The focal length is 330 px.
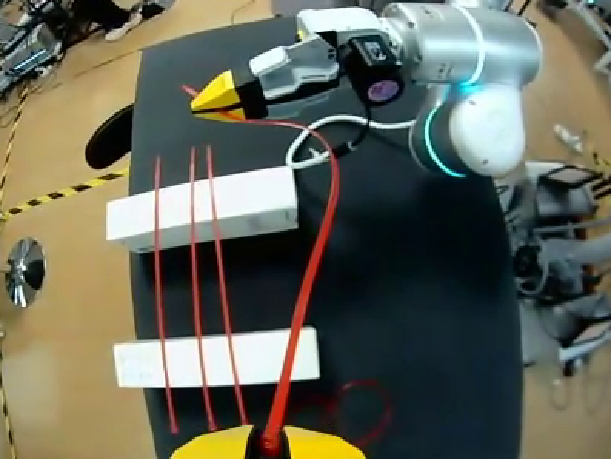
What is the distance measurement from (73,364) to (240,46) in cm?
149.2

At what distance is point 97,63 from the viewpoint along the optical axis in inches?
63.52

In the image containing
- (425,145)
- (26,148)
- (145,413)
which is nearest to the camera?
(425,145)

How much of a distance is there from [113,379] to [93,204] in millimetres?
854

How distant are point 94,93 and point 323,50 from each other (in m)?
1.922

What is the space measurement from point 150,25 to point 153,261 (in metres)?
2.004

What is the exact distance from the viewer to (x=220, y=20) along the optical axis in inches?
65.91

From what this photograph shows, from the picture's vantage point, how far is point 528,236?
110.3cm

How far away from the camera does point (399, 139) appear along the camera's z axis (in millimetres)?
579

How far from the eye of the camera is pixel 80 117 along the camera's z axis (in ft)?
4.933

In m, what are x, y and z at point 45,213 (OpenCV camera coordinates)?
(-1.384, -0.160, 1.356)

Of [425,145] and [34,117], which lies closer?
[425,145]

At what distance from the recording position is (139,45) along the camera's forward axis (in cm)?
163.5

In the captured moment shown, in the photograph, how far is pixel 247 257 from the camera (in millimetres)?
518

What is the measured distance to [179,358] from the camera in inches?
14.60

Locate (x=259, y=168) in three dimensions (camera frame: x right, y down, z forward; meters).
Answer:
(-0.078, -0.107, 0.558)

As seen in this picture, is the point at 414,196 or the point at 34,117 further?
the point at 34,117
